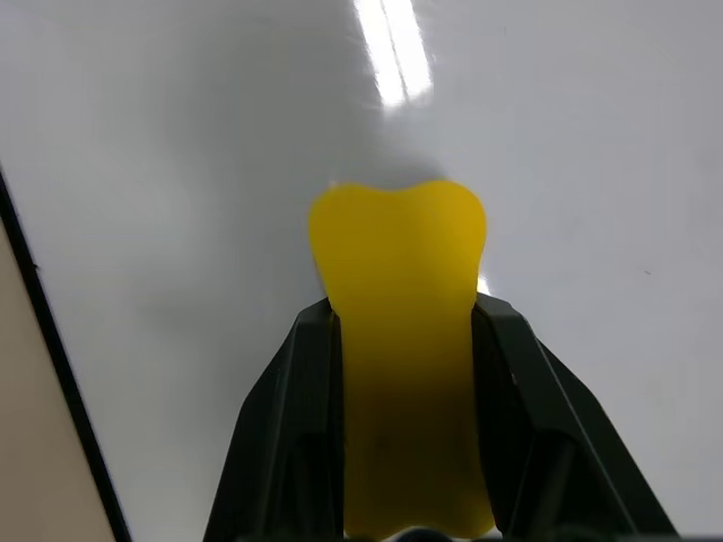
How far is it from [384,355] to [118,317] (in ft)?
0.23

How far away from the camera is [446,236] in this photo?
8.4cm

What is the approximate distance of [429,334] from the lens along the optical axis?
81 millimetres

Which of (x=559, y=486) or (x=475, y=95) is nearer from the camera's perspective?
(x=559, y=486)

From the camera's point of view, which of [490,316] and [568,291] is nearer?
[490,316]

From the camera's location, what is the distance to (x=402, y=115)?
0.10 metres

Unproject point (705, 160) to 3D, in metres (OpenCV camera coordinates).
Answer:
(0.084, -0.026, 0.106)

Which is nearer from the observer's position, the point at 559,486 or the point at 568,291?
the point at 559,486

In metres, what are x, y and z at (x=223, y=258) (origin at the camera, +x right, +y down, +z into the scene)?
(-0.032, -0.003, 0.107)

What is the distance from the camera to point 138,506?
0.12m

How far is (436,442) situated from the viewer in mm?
79

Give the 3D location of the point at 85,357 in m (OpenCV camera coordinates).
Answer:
(-0.069, 0.022, 0.112)

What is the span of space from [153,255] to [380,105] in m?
0.07

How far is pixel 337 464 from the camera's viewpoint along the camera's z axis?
6.7cm

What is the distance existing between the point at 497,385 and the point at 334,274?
0.03 metres

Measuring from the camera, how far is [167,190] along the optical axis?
0.10m

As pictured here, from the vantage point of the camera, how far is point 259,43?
101mm

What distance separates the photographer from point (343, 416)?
0.260 ft

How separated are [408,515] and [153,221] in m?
0.09

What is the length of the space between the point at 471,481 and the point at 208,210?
3.18 inches
